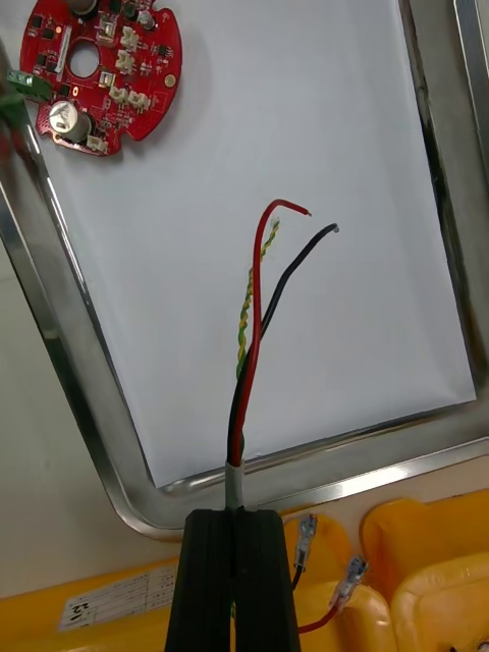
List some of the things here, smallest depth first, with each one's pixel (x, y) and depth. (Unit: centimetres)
- red circuit board: [139, 46], 20.5 cm
- silver metal tray: [34, 232], 21.4 cm
- white paper sheet: [312, 104], 22.2 cm
- yellow plastic bin: [400, 538], 24.3 cm
- clear wire connector: [307, 525], 25.6 cm
- yellow plastic bin: [441, 607], 28.5 cm

